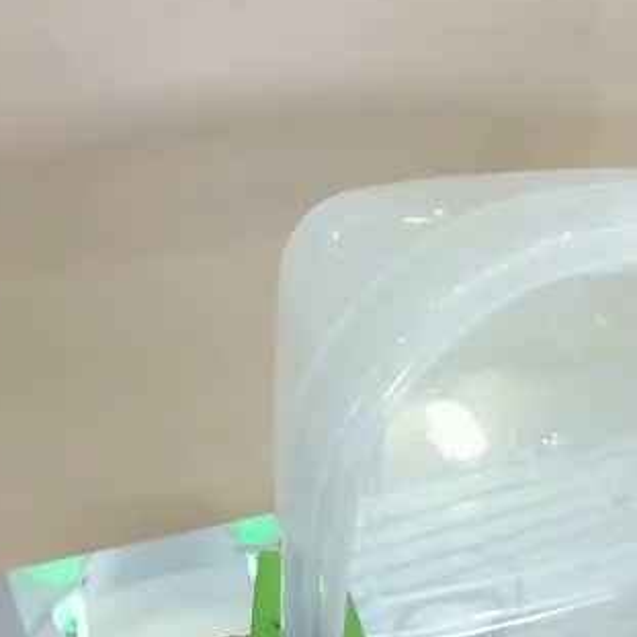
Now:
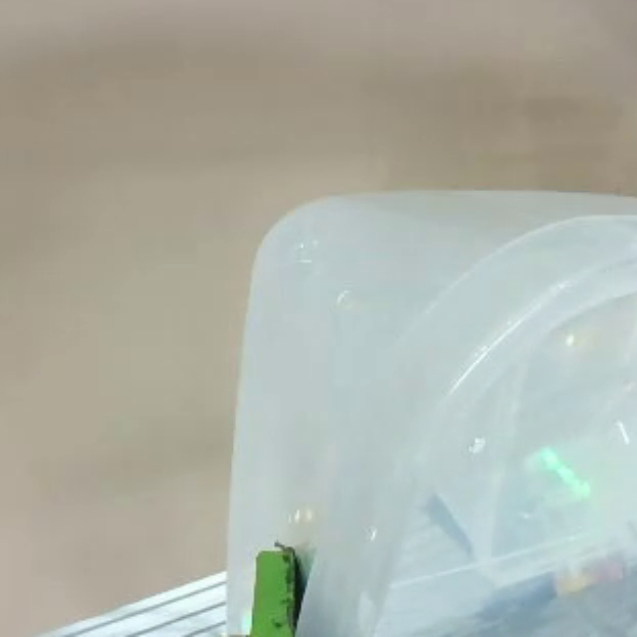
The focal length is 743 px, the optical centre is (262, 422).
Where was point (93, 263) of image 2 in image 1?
[610, 71]
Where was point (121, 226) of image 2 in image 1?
[631, 47]
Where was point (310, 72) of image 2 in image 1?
out of view
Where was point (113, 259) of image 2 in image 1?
[624, 72]
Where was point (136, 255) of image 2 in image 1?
out of view
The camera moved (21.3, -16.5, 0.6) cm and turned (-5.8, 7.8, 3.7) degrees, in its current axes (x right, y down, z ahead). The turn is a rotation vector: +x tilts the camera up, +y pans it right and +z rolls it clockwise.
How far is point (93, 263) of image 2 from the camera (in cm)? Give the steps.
Same point in image 1: (610, 71)
Lens distortion: too large to triangulate
Depth ≈ 34.5 cm
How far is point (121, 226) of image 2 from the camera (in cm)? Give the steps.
Same point in image 1: (631, 47)
Lens distortion: too large to triangulate
Depth ≈ 34.1 cm
